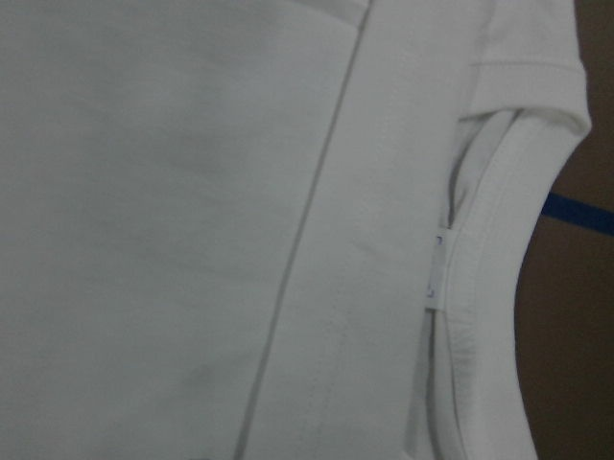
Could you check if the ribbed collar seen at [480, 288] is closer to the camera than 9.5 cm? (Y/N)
N
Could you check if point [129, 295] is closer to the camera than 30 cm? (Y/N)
Y
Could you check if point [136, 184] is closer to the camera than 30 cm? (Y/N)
Y
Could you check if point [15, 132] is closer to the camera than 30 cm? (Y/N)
Y
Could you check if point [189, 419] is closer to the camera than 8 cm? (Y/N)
N
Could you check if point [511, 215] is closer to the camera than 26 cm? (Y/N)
Y
